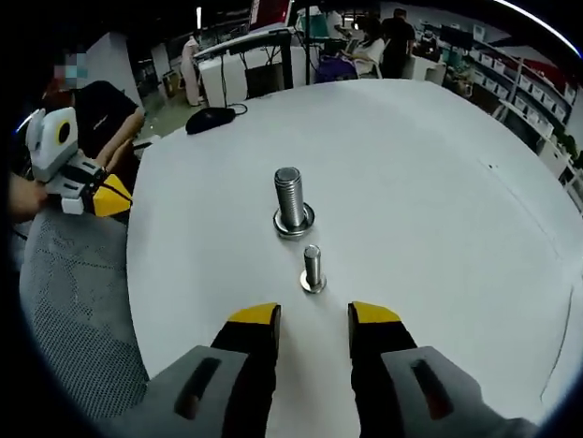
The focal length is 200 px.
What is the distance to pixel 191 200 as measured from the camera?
23.3 centimetres

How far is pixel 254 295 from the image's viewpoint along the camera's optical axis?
0.511ft

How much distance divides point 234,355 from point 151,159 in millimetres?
425

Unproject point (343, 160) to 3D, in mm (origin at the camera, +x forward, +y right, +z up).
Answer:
(247, 68, 77)

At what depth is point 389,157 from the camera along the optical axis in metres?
0.24

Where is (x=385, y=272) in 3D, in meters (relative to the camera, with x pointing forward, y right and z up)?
(0.154, 0.080, -0.047)

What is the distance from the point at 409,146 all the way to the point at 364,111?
0.14 m

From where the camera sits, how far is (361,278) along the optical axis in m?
0.15

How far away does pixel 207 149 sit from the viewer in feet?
1.00

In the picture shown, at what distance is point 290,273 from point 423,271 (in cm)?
12.2

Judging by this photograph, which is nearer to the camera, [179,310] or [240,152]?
[179,310]

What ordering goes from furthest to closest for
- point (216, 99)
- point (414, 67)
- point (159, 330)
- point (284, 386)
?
point (414, 67) → point (216, 99) → point (159, 330) → point (284, 386)

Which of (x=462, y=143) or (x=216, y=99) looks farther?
(x=216, y=99)

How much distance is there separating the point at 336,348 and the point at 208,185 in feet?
0.77

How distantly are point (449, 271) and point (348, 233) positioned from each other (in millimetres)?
112

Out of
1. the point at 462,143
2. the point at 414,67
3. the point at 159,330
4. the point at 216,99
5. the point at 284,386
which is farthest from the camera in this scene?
the point at 414,67

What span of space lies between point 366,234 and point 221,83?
2037mm

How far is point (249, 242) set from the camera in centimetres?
18.7

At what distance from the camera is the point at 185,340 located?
133 millimetres

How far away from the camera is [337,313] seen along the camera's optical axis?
0.14m

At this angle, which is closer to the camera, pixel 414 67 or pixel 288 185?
pixel 288 185

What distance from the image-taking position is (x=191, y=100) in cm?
253.9

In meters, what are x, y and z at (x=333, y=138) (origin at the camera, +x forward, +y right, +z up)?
(0.283, 0.064, 0.125)
